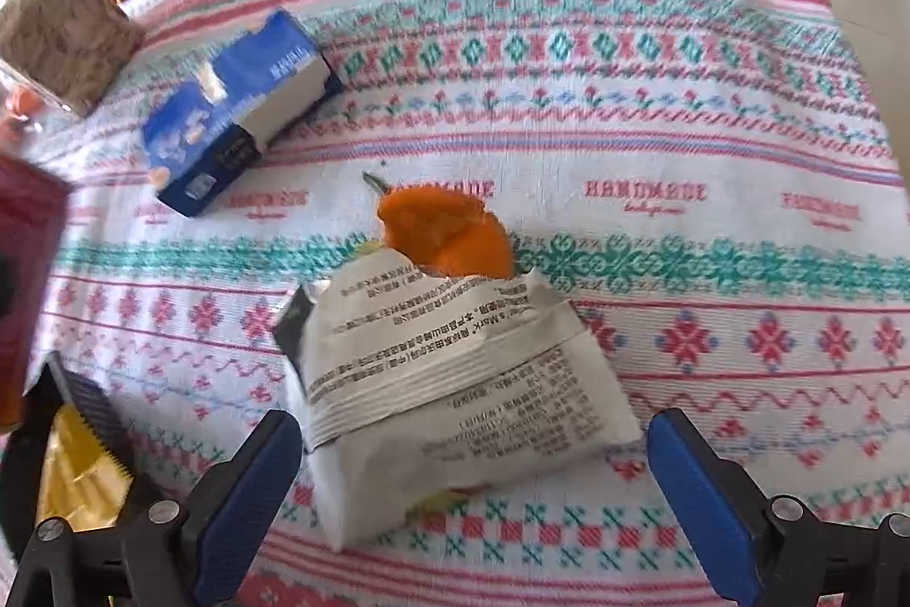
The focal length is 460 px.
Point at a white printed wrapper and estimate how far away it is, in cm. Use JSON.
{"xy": [433, 384], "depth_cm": 10.8}
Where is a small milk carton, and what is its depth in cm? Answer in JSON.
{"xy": [216, 124], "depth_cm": 15.4}
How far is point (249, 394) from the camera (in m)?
0.142
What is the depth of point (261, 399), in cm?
14.1
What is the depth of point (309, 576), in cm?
12.0
